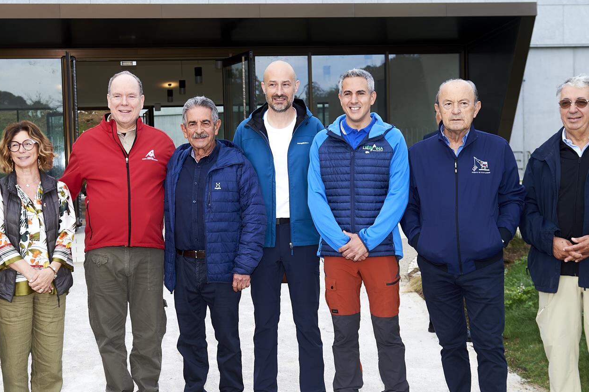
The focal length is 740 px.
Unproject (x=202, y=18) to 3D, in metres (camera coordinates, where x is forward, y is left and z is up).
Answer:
(11.27, 1.40, 2.70)

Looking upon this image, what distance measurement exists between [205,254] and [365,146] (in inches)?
45.9

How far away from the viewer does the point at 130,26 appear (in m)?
11.5

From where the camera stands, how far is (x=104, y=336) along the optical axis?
452 centimetres

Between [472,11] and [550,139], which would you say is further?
[472,11]

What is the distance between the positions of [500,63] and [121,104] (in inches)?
384

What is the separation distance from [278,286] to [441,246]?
3.50 feet

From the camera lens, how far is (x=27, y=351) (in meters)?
4.26

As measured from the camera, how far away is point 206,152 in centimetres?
454

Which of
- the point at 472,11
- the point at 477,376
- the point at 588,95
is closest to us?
the point at 588,95

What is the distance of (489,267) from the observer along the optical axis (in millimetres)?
4263

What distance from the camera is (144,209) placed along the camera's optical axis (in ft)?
14.8

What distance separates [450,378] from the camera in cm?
445

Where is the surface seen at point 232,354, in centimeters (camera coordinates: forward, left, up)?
(463, 39, -101)

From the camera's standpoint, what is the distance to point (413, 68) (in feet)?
46.8

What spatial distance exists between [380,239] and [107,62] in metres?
10.3

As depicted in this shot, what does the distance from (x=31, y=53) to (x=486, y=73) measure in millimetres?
8013

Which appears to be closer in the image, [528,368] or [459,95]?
[459,95]

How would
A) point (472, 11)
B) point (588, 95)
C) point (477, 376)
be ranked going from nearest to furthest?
point (588, 95)
point (477, 376)
point (472, 11)

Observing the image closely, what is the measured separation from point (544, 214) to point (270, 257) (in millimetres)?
1626

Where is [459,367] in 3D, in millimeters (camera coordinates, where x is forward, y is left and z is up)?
(4437, -980, -1022)

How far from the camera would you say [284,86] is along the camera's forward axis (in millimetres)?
4586

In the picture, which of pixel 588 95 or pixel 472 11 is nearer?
pixel 588 95
